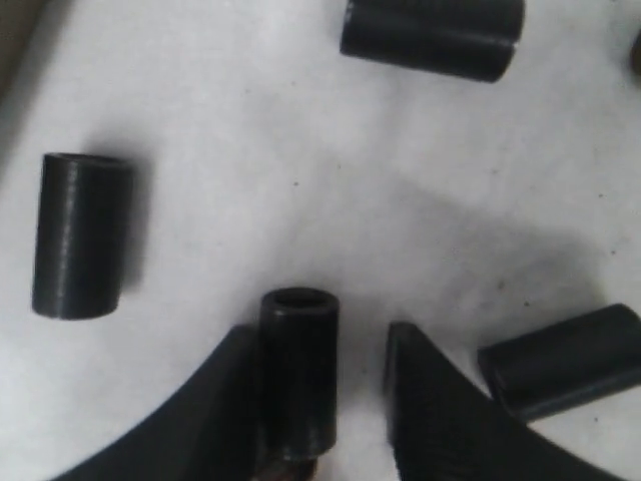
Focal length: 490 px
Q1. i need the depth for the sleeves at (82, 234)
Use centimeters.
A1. 10.0 cm

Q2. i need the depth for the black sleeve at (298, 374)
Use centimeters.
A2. 10.4 cm

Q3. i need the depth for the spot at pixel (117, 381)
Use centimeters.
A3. 12.6 cm

